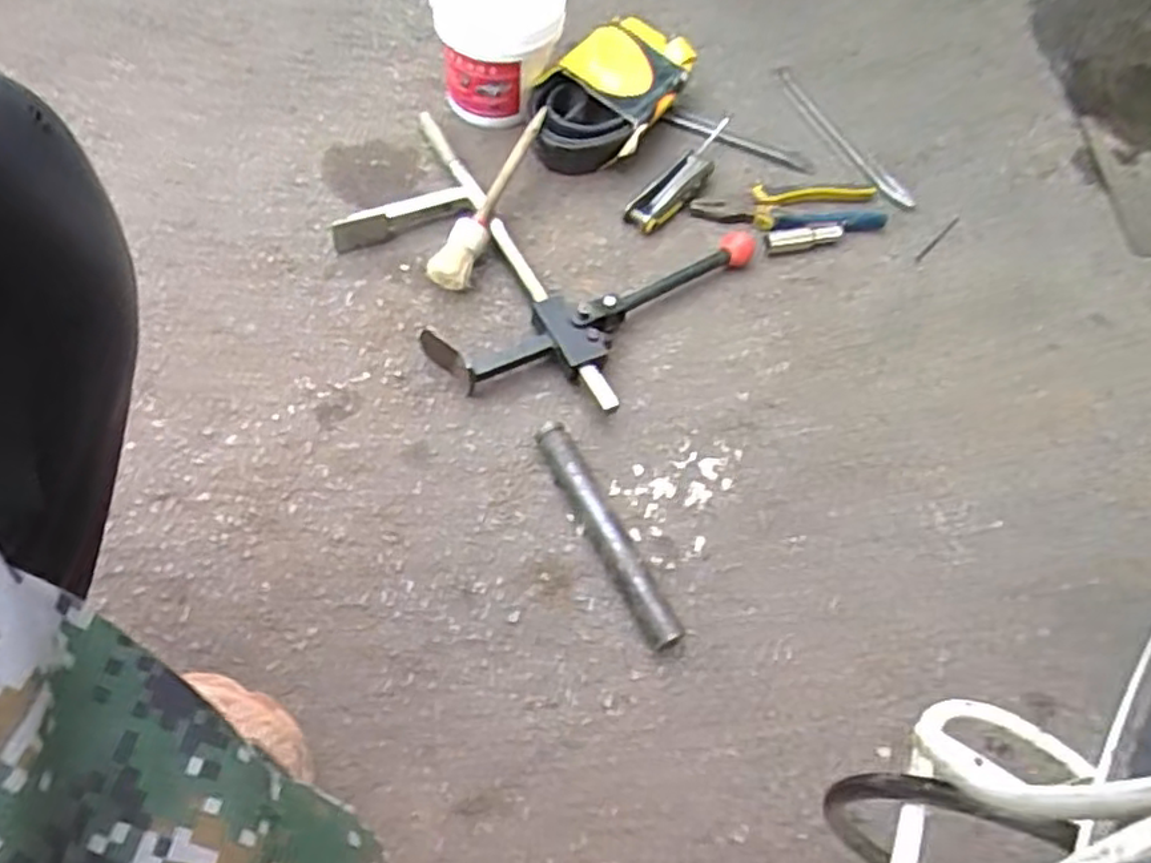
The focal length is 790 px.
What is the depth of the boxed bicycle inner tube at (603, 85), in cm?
84.0
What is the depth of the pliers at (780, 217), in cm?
81.3
